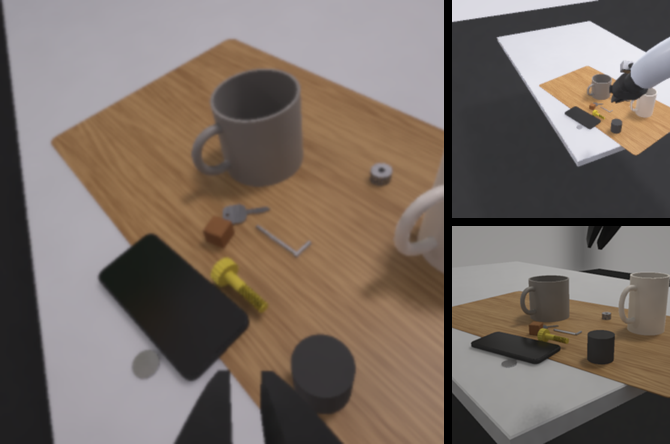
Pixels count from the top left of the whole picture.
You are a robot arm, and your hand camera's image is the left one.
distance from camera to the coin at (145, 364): 0.32 meters
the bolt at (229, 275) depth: 0.34 meters
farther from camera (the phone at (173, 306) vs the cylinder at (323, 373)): The phone
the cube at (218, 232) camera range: 0.36 meters
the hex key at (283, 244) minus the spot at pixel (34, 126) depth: -0.22 meters
